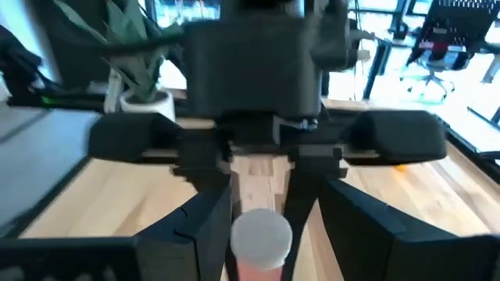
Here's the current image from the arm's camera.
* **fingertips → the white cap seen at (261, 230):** 2.1 centimeters
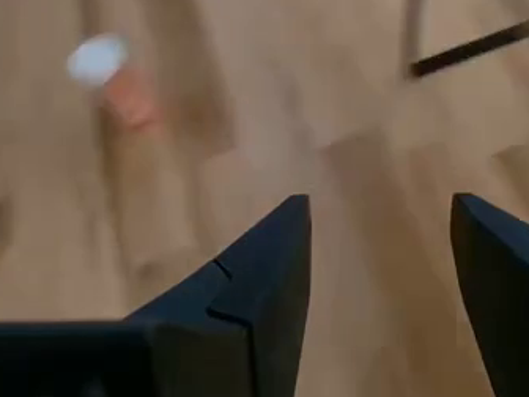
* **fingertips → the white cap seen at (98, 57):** 22.8 centimeters
